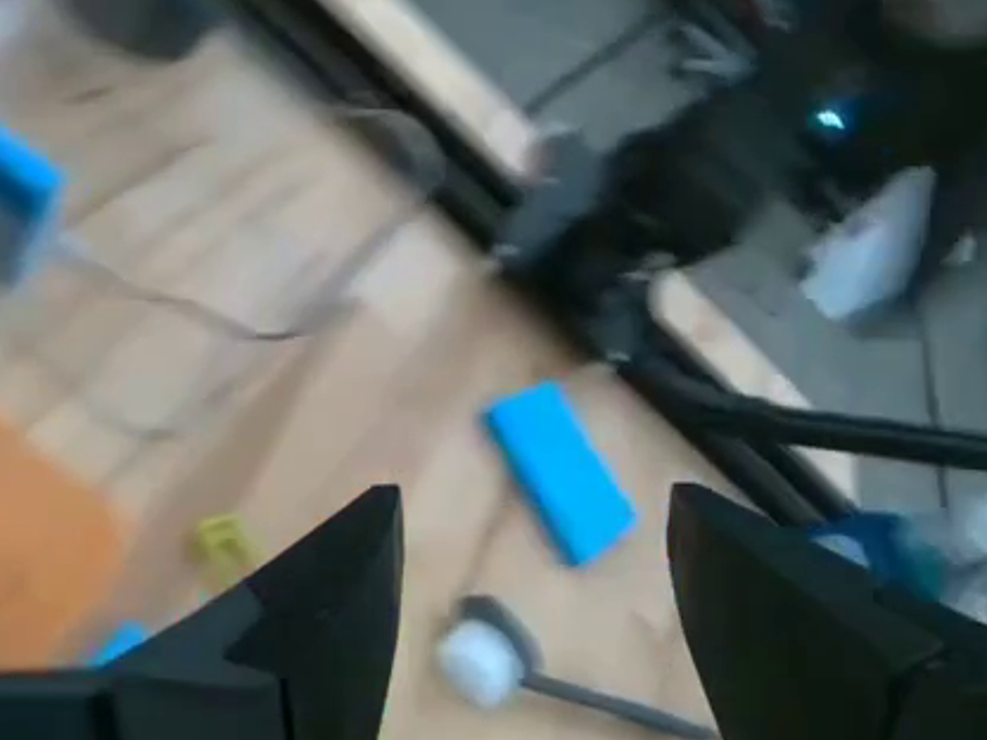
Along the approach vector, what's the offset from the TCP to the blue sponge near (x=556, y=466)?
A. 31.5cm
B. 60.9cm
A
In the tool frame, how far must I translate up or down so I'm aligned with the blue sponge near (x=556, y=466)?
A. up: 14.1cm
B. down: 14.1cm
B
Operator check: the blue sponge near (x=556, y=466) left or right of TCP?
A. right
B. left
A
